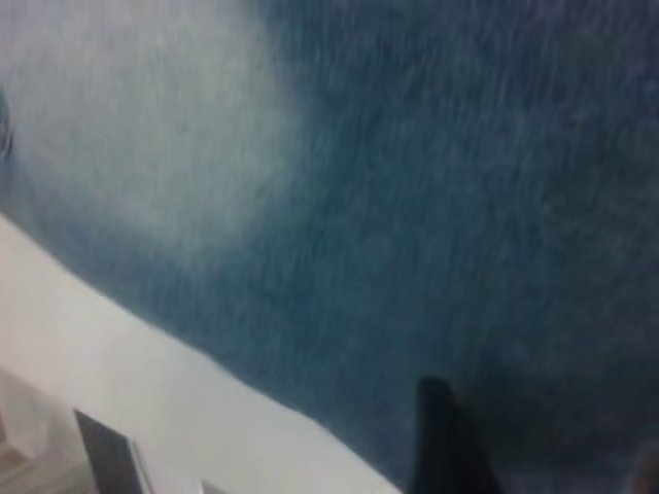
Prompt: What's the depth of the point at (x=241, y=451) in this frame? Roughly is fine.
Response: It's about 0.20 m away.

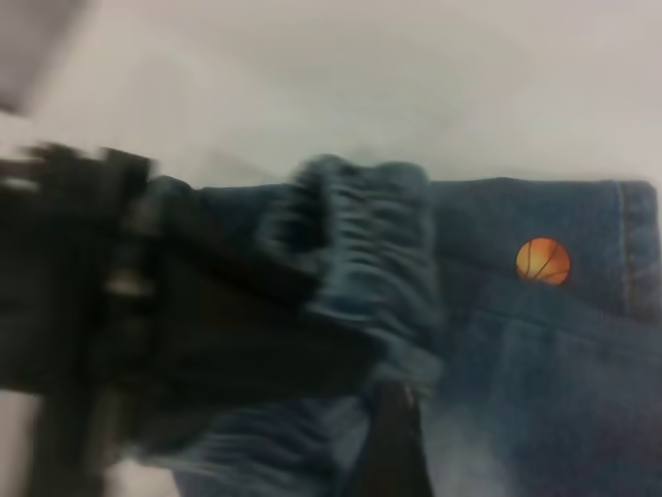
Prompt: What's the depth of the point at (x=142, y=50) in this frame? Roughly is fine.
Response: It's about 0.47 m away.

